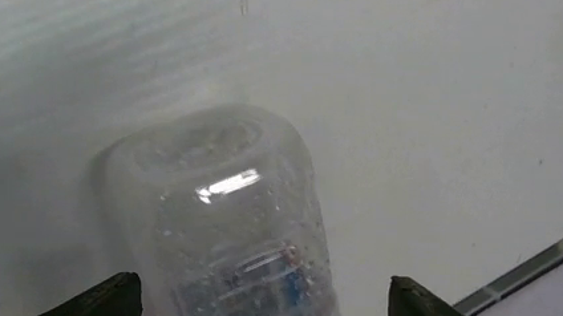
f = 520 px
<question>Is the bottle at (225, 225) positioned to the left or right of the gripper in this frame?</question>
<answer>left</answer>
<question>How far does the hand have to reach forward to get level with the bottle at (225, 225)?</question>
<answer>about 14 mm</answer>
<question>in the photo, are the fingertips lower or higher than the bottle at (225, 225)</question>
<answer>lower</answer>
